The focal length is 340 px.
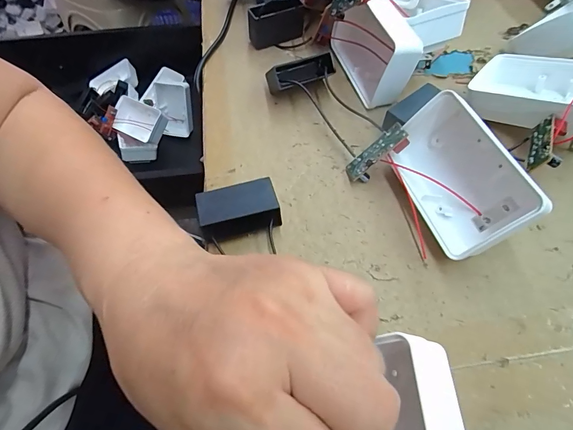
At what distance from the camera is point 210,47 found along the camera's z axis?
0.318 metres

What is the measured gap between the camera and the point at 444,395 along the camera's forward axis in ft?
0.427

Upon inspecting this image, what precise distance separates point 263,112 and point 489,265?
19.2 cm

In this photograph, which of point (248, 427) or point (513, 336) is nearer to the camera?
point (248, 427)

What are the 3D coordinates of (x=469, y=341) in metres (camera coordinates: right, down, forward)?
(0.098, 0.068, 0.185)

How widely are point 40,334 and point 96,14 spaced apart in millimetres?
1023

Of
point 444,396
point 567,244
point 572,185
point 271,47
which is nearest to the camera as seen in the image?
point 444,396

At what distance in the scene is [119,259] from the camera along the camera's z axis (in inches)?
5.71

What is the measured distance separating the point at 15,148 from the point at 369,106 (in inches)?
9.38

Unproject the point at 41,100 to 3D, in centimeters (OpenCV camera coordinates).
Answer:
(-16.2, -7.5, 22.8)

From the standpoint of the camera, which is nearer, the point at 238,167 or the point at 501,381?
the point at 501,381

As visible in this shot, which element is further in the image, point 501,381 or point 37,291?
point 37,291

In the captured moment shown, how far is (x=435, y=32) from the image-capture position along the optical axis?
262 millimetres

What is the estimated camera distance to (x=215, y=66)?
0.305m

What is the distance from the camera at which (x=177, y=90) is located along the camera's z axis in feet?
1.864

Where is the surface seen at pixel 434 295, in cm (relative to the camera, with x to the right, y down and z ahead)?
(8.5, 4.6, 19.8)

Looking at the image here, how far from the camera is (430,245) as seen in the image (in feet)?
0.697

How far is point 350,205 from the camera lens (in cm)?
23.0

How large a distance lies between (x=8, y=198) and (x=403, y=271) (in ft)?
0.783

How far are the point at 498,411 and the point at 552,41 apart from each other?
0.266 meters

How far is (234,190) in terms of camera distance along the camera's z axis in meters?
0.217

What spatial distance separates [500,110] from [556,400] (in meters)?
0.182

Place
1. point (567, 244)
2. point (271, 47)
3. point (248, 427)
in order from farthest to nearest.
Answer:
point (271, 47) → point (567, 244) → point (248, 427)
